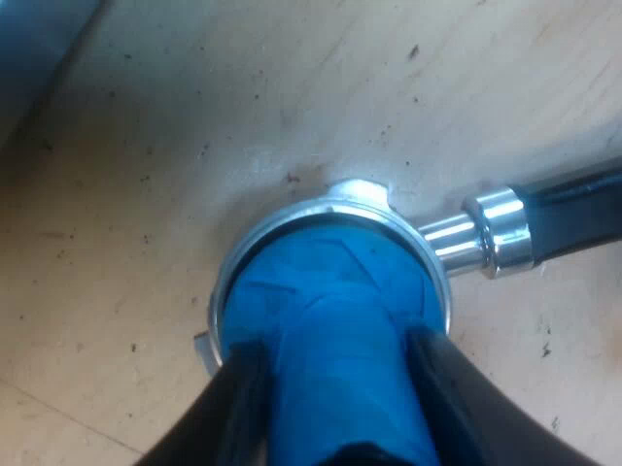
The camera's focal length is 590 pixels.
Calculate the distance from the point at [227, 39] to the blue tamper at [321, 282]. Report lengths in m.

About 0.088 m

From this vantage point, how far off is the point at [555, 105]? Report lengths in m.

About 0.185 m

How far back from the point at [275, 286] is the point at [3, 263] along the optical axis? Report lengths in m.

About 0.049 m

